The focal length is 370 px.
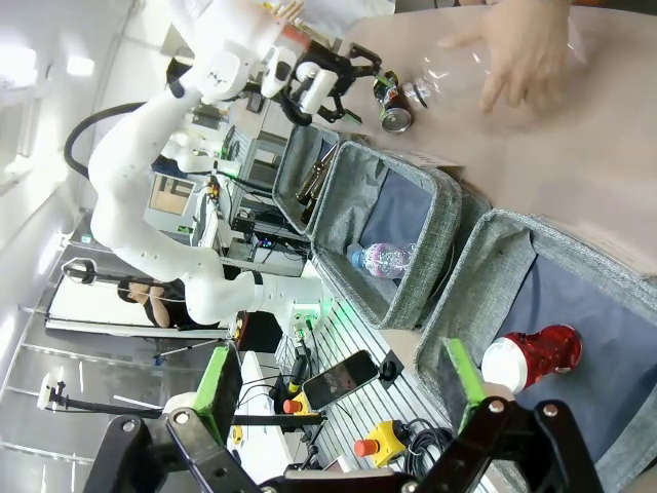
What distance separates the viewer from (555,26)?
0.287 meters

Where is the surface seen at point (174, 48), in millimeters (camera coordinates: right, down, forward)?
(-2270, -2995, 4527)

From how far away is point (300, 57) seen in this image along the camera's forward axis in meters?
0.528

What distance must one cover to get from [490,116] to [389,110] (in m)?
0.204

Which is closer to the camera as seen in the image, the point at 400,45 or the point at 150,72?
the point at 400,45

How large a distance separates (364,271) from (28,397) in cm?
327.0

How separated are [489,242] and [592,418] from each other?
0.738 ft

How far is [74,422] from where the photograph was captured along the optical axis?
92.19 inches

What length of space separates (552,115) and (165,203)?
3428 mm

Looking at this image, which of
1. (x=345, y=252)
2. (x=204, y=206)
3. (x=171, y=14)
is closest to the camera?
(x=345, y=252)

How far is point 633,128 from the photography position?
0.942ft

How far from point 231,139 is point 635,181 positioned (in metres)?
2.605

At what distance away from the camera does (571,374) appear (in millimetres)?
315

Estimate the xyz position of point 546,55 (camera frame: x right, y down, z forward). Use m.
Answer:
(0.237, -0.216, 0.316)

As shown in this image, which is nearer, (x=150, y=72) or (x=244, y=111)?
(x=244, y=111)

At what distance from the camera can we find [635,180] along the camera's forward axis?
0.285 meters

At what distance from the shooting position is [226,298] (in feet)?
3.222

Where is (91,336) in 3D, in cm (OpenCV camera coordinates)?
(-239.6, 83.3, 315.4)

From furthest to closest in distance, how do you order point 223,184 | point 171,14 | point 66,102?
point 66,102, point 223,184, point 171,14

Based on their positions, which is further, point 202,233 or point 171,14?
point 202,233

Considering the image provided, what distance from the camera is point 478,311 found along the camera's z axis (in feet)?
1.429

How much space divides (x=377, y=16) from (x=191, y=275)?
32.62 inches

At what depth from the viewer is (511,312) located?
1.313ft
